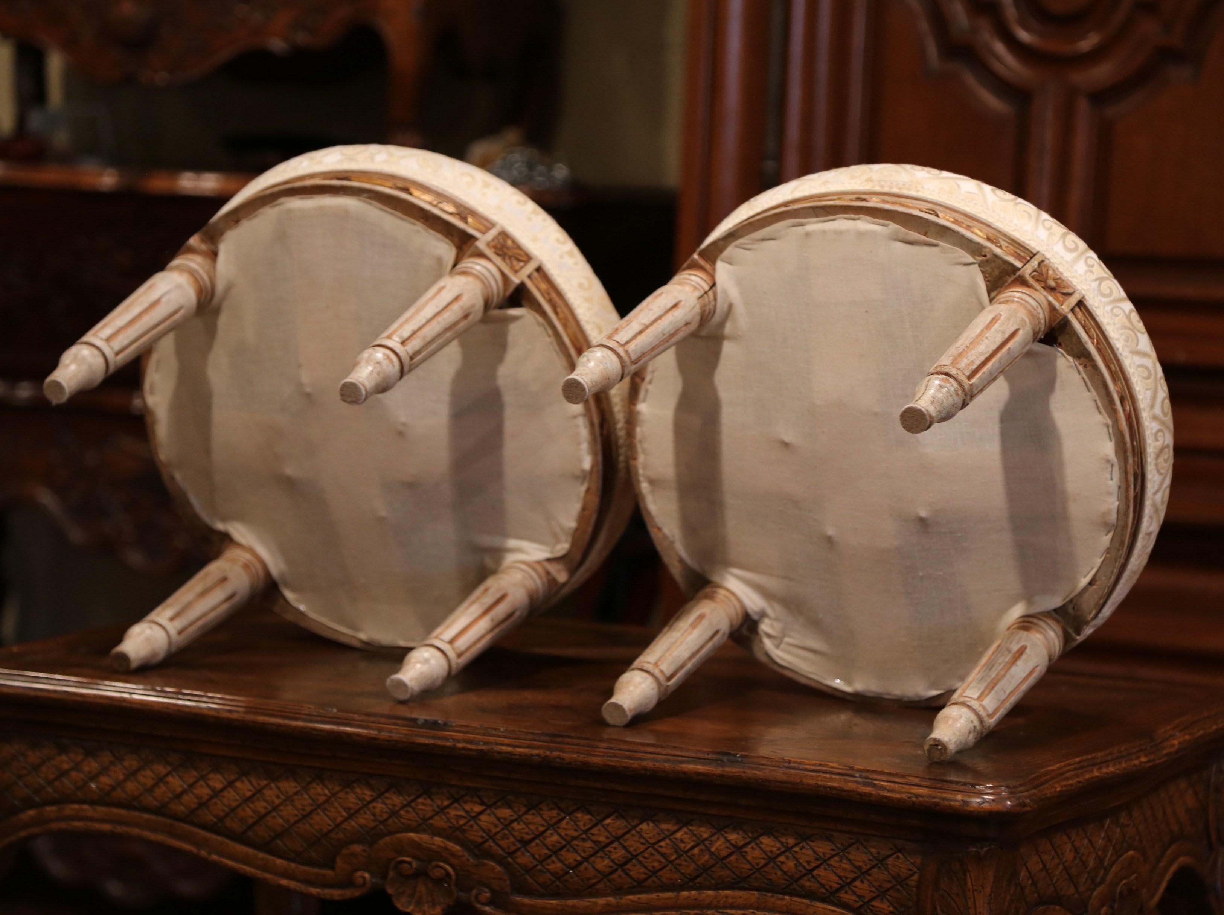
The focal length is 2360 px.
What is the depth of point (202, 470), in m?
2.019
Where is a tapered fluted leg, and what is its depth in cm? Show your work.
Position in the image: (476, 625)
Edges: (390, 694), (555, 563)
Size in the image = sqrt((555 - 390)^2 + (694 - 563)^2) = 211 px
Physical size ≈ 16.8 cm
Depth = focal length * physical size / size in the image = 2360 * 16.8 / 211 = 187.9 cm
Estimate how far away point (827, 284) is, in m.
1.759
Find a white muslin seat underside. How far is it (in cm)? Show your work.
Position in the image: (859, 481)
Edges: (716, 268), (1017, 613)
Size in the image = sqrt((1017 - 716)^2 + (613 - 268)^2) = 458 px
Physical size ≈ 34.7 cm
Depth = focal length * physical size / size in the image = 2360 * 34.7 / 458 = 178.8 cm
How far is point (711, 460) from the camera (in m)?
1.848
